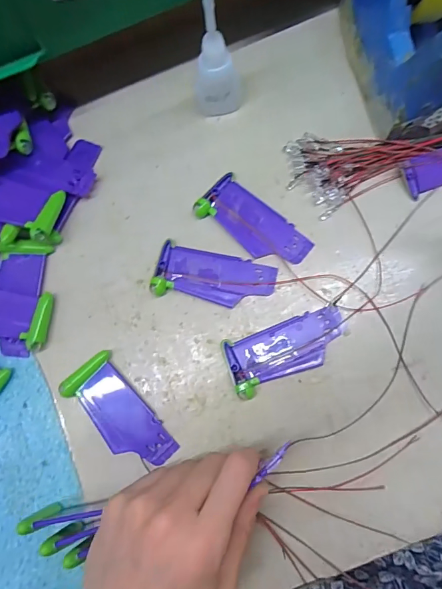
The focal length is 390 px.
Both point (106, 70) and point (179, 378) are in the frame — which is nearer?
point (179, 378)

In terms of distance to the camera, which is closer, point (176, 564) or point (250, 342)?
point (176, 564)

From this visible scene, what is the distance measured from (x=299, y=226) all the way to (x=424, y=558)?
32.5 cm

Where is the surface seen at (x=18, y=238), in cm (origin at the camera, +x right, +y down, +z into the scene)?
(-15.6, -4.3, 29.7)

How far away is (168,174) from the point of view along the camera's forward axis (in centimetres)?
31.6

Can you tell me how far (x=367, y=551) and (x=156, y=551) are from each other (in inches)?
5.84

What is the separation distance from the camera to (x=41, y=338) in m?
0.290

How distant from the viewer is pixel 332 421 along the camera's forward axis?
0.272 metres

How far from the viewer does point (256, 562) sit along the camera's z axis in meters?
0.257

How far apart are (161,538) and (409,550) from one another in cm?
29.3

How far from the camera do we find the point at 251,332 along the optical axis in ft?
0.942

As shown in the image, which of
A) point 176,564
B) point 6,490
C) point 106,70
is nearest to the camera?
point 176,564

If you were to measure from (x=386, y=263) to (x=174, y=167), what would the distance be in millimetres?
183

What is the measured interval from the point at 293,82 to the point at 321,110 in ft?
0.121

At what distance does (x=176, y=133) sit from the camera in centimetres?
32.2

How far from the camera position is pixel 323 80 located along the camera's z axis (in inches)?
12.80

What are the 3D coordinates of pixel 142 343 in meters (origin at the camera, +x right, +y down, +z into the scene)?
(-0.060, 0.037, 0.291)

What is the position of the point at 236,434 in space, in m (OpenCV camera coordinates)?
(0.011, 0.100, 0.274)

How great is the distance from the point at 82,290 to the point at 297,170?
19.3 centimetres

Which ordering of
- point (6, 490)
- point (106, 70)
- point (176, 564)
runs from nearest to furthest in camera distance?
point (176, 564)
point (6, 490)
point (106, 70)

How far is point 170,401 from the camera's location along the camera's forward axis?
28.2cm

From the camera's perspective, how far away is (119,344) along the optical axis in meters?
0.292
